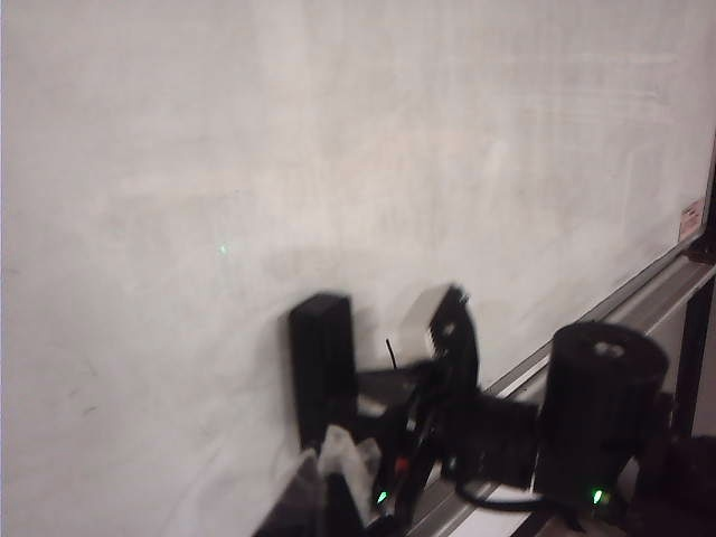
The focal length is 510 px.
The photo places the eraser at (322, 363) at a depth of 0.362 m.
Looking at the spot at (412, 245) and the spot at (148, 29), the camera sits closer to the spot at (148, 29).
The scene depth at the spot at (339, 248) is 0.388 m.
